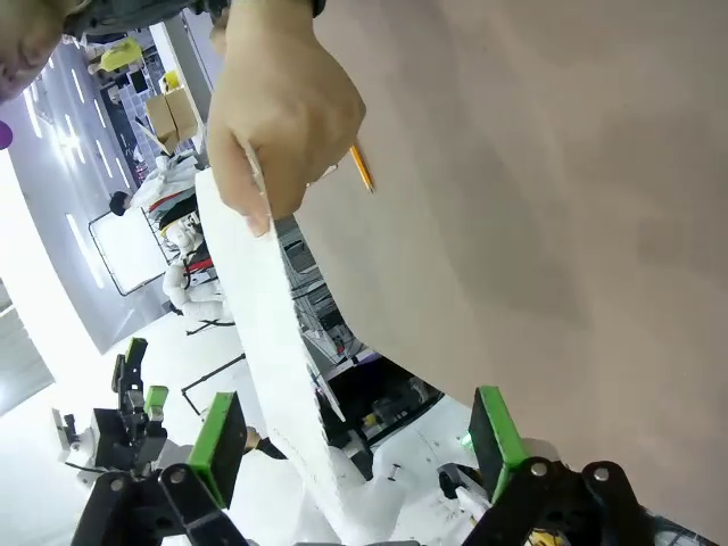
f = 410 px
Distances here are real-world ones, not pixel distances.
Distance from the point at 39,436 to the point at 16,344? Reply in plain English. I'd say 0.99 meters.
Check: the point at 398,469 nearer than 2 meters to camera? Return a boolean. true
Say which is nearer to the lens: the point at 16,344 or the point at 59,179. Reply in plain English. The point at 16,344 is nearer.
